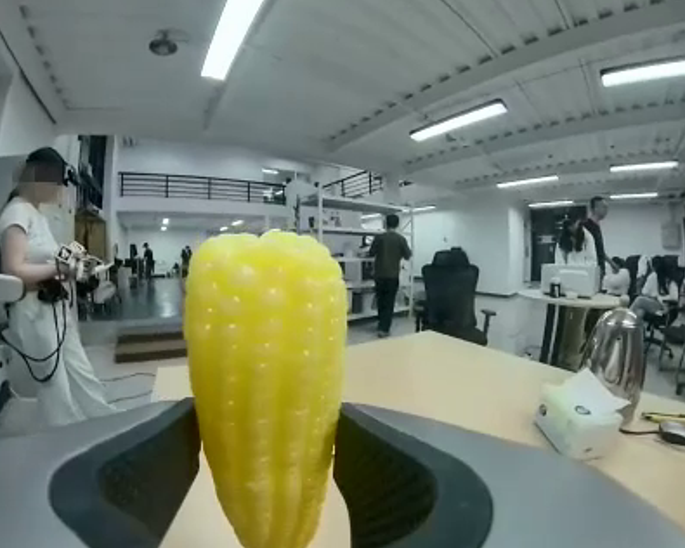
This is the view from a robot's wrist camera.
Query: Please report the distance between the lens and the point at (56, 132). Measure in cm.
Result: 165.4
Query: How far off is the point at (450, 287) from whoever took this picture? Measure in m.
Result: 2.415
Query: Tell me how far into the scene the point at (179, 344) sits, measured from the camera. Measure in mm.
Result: 2330
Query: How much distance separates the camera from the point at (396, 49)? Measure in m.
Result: 1.964
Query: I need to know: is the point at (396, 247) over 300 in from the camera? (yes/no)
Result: no
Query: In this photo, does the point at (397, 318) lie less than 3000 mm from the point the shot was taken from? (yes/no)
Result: no
